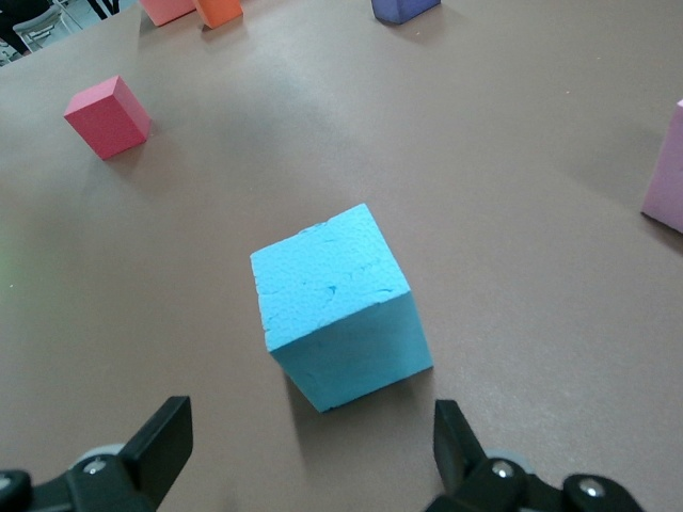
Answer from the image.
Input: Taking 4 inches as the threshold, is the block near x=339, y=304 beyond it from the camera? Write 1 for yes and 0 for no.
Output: 1
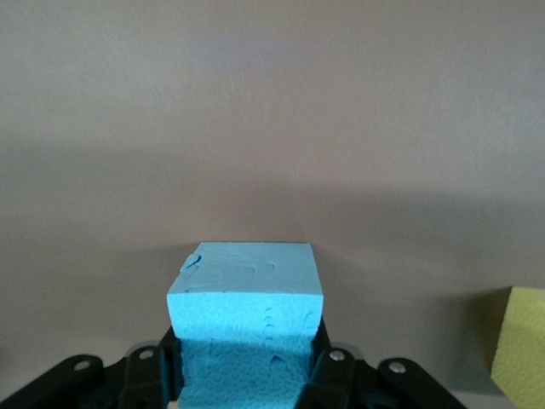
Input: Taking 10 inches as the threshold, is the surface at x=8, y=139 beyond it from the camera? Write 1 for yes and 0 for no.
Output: 0
